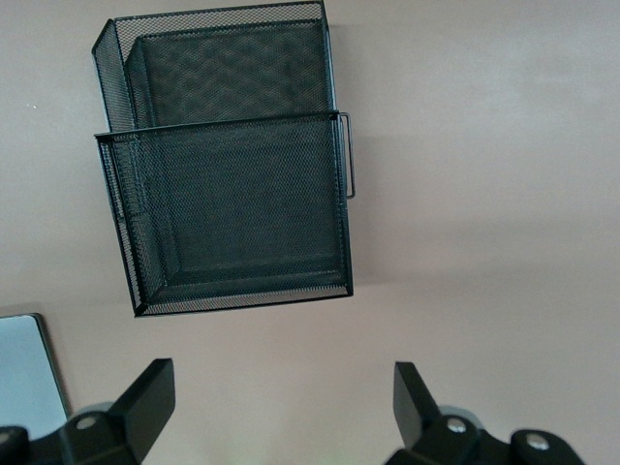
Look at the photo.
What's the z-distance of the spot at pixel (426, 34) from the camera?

About 49.8 centimeters.

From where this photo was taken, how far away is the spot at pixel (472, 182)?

About 54.4 centimeters.

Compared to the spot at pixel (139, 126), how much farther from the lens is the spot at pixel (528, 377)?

About 15.4 centimeters.

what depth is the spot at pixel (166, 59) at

About 49.2 centimeters.

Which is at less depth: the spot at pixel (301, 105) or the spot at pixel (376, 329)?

The spot at pixel (301, 105).

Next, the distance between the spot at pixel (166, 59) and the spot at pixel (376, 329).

About 49.2 centimeters.

